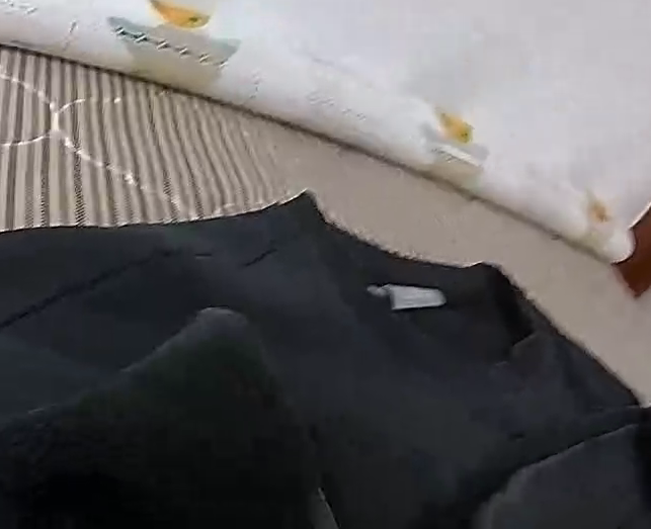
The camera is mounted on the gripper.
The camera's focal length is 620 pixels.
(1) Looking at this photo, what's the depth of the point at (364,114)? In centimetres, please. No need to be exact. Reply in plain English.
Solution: The depth of the point at (364,114) is 44cm.
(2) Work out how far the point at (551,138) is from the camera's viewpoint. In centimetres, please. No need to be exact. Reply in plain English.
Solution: In camera coordinates, the point at (551,138) has a depth of 56cm.
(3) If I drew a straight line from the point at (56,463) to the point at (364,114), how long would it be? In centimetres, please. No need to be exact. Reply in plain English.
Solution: Straight-line distance, the point at (56,463) to the point at (364,114): 38cm.
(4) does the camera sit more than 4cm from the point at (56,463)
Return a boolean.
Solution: true
